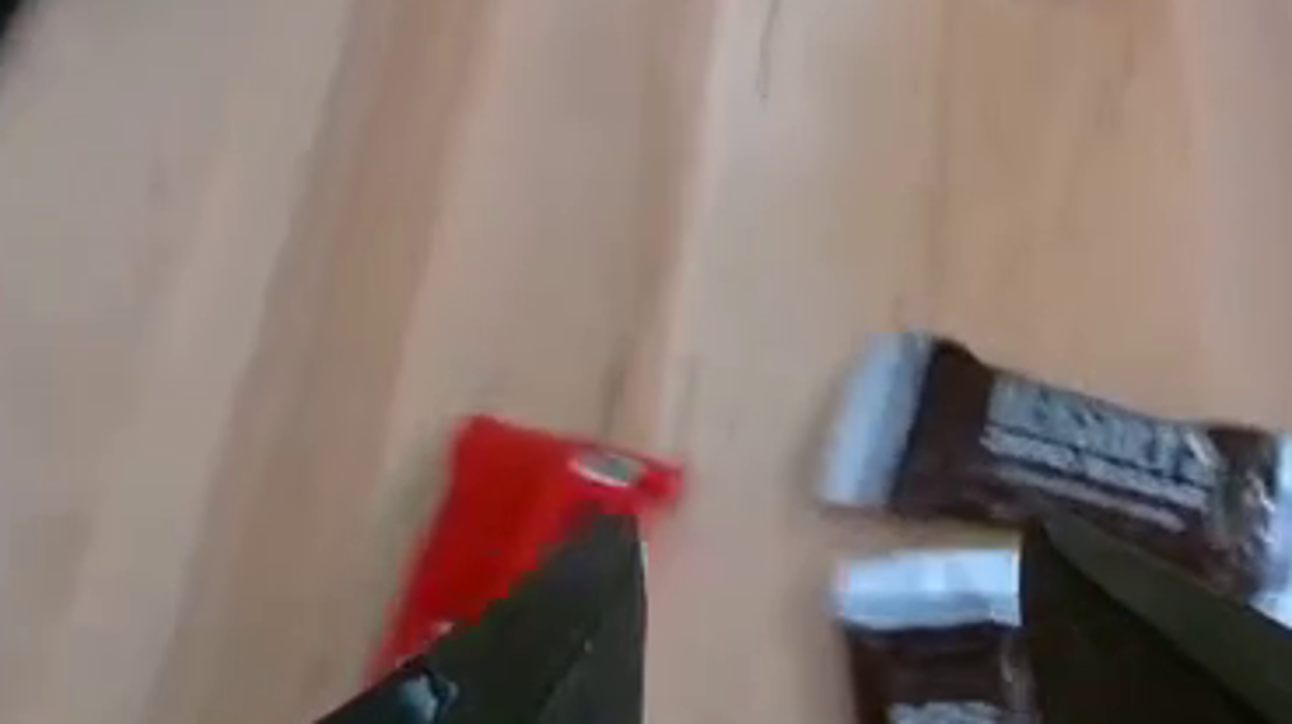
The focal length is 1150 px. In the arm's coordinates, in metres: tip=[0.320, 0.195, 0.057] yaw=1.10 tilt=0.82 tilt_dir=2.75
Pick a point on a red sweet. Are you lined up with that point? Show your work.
Red sweet: at (537, 480)
Where the gripper would land if lowered vertically: (862, 698)
Offset right in the image ≈ -0.047 m
Offset up in the image ≈ 0.031 m
Image right, in the arm's axes = (cos(yaw), sin(yaw)) = (cos(1.10), sin(1.10)) = (0.454, 0.891)
Image up, in the arm's axes = (-sin(yaw), cos(yaw)) = (-0.891, 0.454)
Move = offset right × image right + offset up × image up = -0.047 × (0.454, 0.891) + 0.031 × (-0.891, 0.454) = (-0.049, -0.028) m
Target = tip + move = (0.320, 0.195) + (-0.049, -0.028) = (0.271, 0.167) m
Length of the move = √((-0.049)² + (-0.028)²) = 0.056 m
Lined up (within 0.02 m)? 0.056 ≥ 0.02, so no
